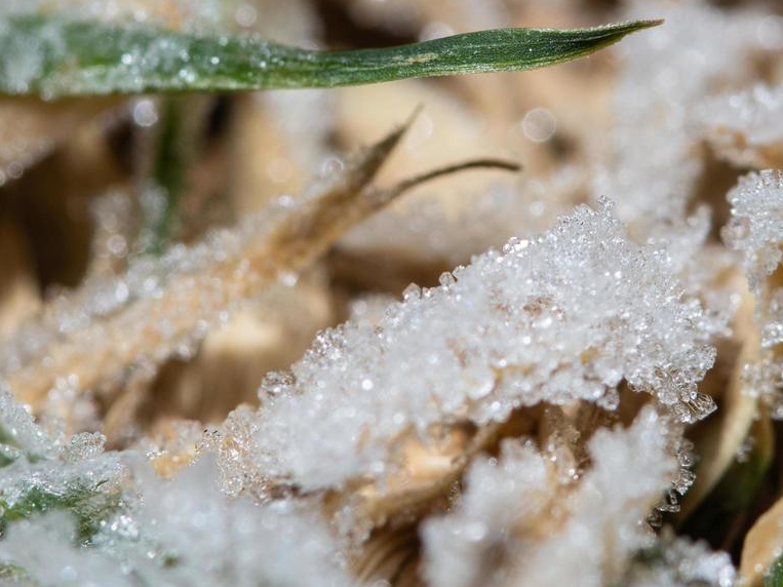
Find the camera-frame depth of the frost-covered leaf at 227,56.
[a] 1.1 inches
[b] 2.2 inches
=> b
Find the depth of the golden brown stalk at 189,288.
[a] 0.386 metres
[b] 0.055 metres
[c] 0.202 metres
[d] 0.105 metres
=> b
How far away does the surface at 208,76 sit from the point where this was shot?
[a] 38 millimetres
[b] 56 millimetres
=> b
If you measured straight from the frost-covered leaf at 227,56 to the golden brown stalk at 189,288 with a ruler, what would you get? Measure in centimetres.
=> 0.8 centimetres.
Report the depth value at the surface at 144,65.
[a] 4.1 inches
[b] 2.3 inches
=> b
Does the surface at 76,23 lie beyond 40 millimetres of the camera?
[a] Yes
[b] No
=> a
